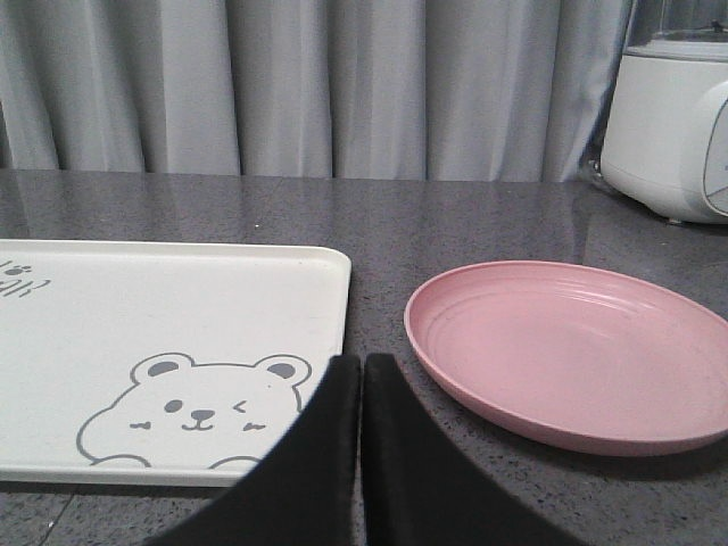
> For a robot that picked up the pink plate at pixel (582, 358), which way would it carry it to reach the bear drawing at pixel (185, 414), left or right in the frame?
Left
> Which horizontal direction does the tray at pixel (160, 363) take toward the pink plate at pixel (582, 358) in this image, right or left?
Right
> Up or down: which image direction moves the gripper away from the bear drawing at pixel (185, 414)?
Up
